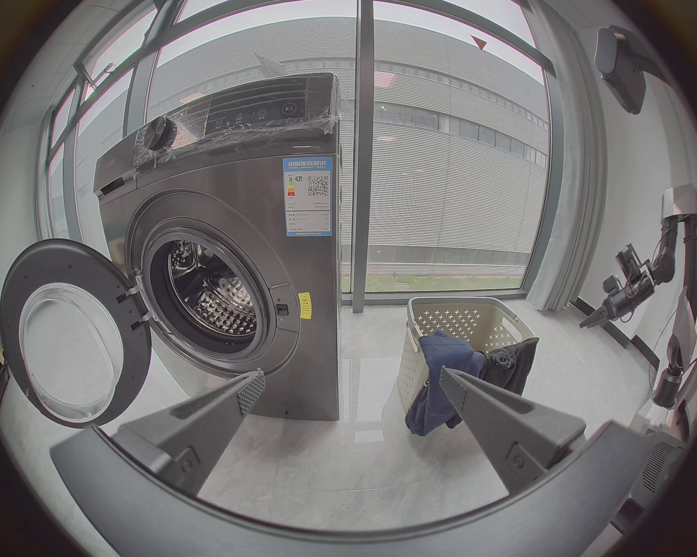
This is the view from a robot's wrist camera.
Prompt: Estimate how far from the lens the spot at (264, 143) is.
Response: 20.4 centimetres

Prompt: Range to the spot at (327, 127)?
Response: 19.9 centimetres

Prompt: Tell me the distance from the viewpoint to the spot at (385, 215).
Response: 102.8 centimetres

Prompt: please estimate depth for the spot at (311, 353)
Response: 37.2 centimetres

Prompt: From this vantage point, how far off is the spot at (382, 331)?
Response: 96.7 centimetres

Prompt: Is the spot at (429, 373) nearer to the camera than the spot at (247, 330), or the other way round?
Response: the spot at (429, 373)

